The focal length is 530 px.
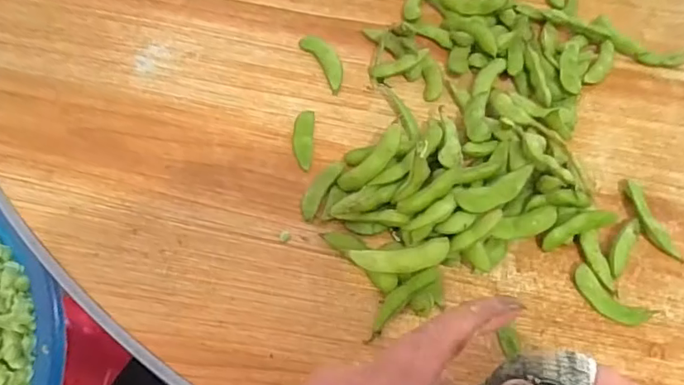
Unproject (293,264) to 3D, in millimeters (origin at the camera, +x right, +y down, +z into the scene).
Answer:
(-28, 41, 305)

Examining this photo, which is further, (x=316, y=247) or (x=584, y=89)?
(x=584, y=89)

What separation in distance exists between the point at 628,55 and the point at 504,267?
213 millimetres

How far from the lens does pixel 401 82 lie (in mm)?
381

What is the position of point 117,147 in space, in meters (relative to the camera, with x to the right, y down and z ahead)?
(-0.141, -0.028, 0.334)

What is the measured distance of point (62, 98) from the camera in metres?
0.35

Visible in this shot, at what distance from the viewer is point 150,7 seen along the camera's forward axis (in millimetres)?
402

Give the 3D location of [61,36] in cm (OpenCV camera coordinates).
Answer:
(-19.9, -11.0, 37.8)

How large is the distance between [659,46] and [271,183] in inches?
12.93

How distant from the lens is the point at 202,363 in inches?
10.72

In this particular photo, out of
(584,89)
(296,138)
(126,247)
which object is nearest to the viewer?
(126,247)

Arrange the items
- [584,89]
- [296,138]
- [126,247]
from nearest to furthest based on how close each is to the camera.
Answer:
1. [126,247]
2. [296,138]
3. [584,89]

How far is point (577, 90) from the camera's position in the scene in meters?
0.37

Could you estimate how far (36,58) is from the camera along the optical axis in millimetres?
365

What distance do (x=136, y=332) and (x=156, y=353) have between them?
0.02 metres

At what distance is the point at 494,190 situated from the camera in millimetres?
308

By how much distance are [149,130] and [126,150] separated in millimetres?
20

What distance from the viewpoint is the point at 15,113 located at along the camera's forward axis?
340 millimetres

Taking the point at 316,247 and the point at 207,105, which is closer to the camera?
the point at 316,247

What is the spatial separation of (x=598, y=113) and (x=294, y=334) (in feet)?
0.86

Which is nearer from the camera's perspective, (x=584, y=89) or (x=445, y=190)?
(x=445, y=190)

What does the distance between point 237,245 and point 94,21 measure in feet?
0.69

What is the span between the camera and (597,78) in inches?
15.49
